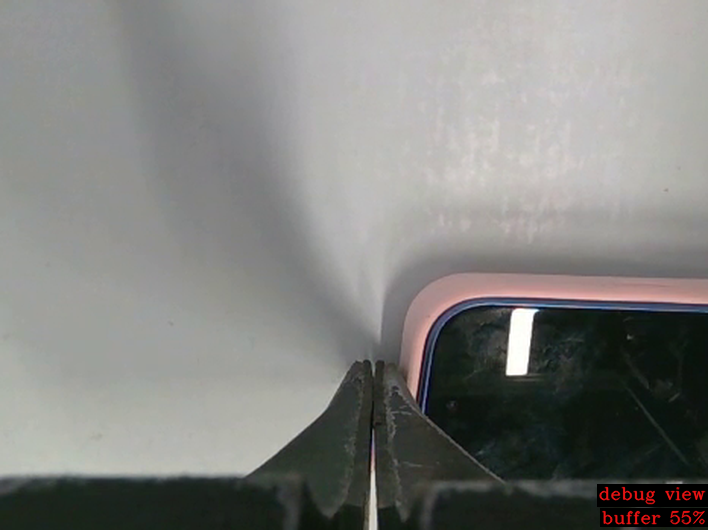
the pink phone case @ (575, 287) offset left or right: right 4.7 cm
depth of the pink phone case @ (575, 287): 13.5 cm
